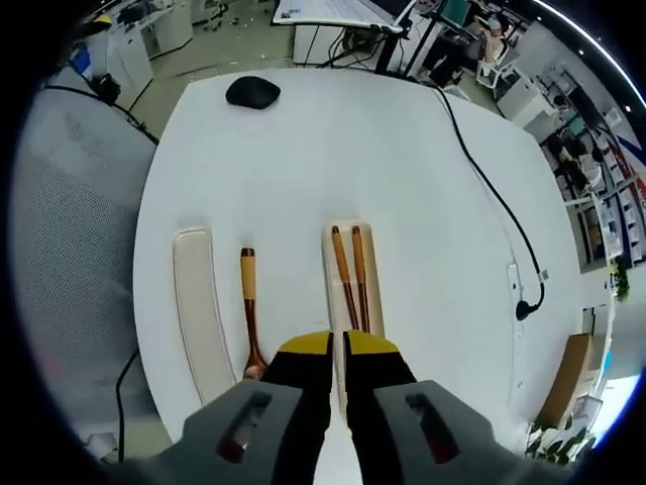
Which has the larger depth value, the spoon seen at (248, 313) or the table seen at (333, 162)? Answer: The table.
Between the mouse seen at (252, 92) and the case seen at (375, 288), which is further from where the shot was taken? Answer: The mouse.
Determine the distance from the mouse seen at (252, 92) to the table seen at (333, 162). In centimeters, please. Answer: 18.5 cm.
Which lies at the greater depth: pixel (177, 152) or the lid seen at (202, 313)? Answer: Pixel (177, 152).
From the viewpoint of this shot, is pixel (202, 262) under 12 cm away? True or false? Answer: False.
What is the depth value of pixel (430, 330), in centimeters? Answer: 23.0 cm.
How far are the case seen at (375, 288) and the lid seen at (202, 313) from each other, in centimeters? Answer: 19.5 cm.
